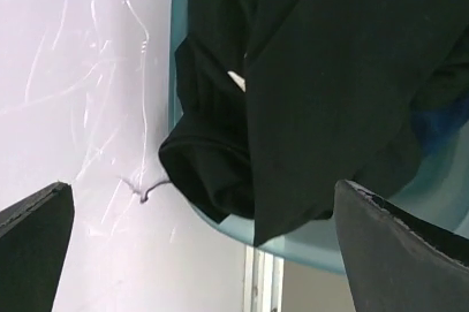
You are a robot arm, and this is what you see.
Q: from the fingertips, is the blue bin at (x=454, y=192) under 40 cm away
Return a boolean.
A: true
